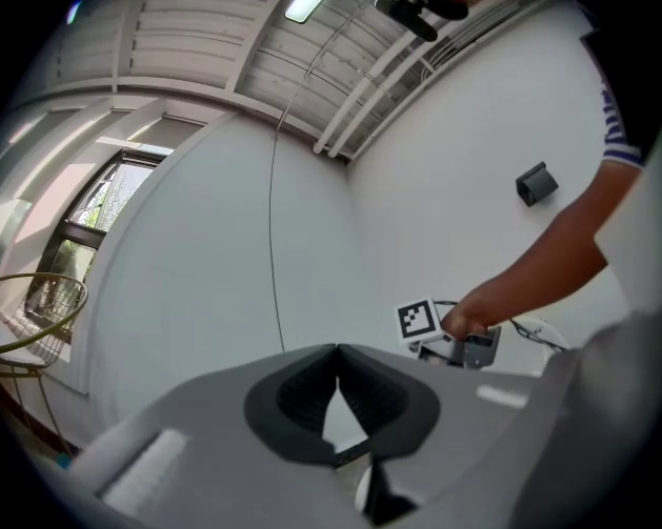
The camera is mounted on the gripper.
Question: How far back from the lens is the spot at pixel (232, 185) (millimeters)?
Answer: 813

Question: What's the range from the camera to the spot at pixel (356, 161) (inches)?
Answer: 65.7

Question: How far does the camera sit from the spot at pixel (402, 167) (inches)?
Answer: 44.2

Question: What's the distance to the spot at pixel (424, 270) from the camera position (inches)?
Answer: 33.4

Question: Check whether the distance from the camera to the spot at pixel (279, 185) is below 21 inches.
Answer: no

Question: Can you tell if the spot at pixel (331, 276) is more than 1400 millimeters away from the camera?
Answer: no

